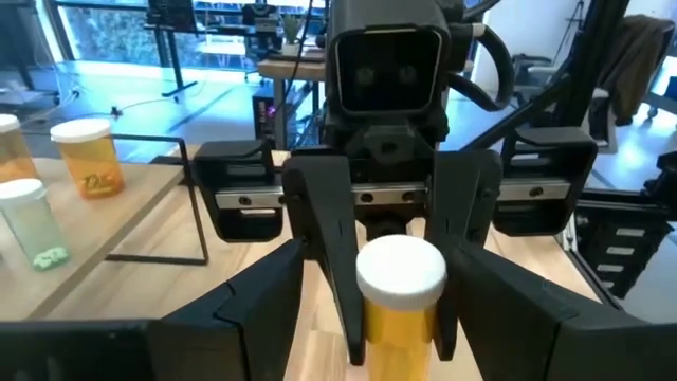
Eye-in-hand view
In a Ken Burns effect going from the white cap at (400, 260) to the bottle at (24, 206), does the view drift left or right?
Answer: left
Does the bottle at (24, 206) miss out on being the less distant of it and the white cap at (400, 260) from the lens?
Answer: yes
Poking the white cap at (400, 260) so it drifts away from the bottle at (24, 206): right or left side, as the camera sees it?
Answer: left
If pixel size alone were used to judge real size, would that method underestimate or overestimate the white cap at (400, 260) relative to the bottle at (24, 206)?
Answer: overestimate
